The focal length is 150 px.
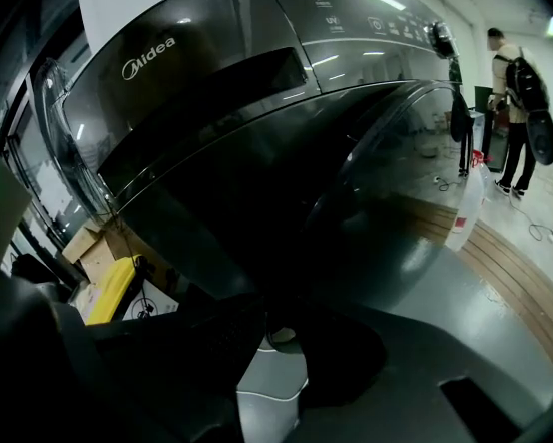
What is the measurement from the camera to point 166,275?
1028mm

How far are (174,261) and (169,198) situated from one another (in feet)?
0.241

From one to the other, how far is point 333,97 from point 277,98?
0.143 ft

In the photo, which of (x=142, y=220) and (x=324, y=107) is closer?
(x=324, y=107)

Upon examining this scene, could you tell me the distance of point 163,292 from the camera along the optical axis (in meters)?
0.549

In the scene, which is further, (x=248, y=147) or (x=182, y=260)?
(x=182, y=260)

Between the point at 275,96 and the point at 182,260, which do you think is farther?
the point at 182,260

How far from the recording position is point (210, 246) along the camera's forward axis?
13.9 centimetres

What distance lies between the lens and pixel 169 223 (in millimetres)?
120

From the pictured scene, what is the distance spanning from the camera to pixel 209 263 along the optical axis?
5.90 inches

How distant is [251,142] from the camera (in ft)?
0.328

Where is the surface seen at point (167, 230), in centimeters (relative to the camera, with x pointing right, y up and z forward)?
(-10.0, -0.8, 12.3)

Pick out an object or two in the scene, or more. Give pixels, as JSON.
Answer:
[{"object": "backpack", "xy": [512, 90]}, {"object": "curved dark door", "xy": [367, 190]}]

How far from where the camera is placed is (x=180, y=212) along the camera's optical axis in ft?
0.384

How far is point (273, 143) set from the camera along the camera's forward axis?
4.06 inches

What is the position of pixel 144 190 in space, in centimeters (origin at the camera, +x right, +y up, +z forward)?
(-10.8, 2.4, 10.1)

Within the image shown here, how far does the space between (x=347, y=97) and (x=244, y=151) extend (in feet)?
0.300
